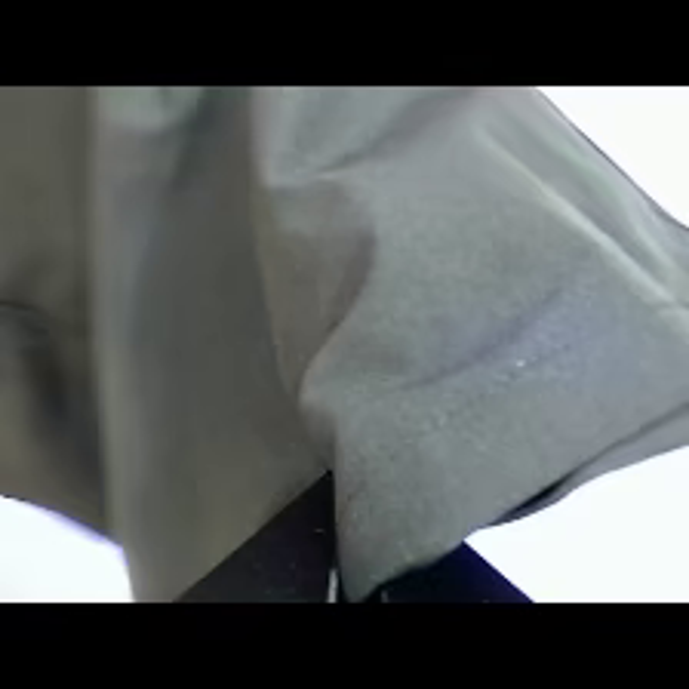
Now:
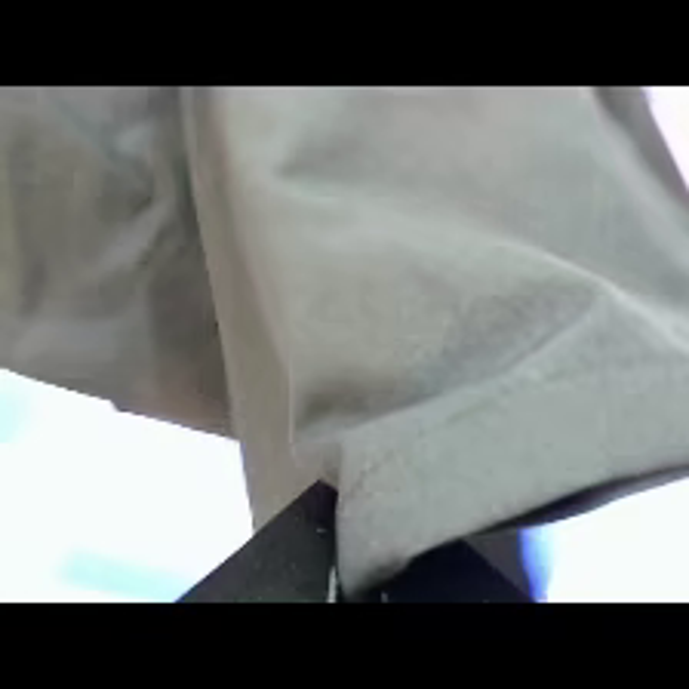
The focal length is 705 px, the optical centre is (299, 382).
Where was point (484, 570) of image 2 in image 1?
on the gripper
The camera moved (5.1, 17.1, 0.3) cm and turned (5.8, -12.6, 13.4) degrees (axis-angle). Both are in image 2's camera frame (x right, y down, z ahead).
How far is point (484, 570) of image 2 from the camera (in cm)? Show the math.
Match in image 1: it moves with the camera, so can't triangulate
Estimated depth ≈ 11.3 cm
